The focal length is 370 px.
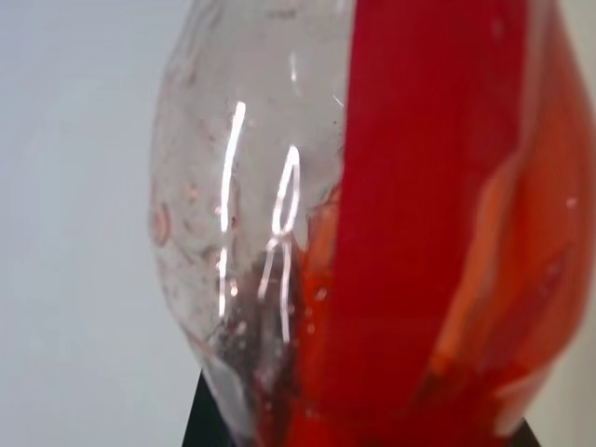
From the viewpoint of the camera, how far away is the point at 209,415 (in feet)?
0.233

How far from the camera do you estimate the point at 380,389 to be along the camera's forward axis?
0.065 metres

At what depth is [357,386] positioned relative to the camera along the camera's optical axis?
0.213ft

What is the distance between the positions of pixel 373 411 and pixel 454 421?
1.5 cm

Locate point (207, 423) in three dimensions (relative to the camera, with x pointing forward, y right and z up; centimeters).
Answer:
(7.1, -1.8, -3.9)

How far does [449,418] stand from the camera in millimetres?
60

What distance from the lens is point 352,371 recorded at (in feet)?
0.228

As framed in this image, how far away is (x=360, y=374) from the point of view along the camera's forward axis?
6.9 centimetres

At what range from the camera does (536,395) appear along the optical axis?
0.683 feet

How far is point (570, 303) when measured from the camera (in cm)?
18.9

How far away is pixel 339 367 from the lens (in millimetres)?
70

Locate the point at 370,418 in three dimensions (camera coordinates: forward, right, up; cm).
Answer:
(5.5, 1.1, -2.9)

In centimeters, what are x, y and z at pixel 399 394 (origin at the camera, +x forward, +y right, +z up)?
(6.3, 1.8, -2.9)
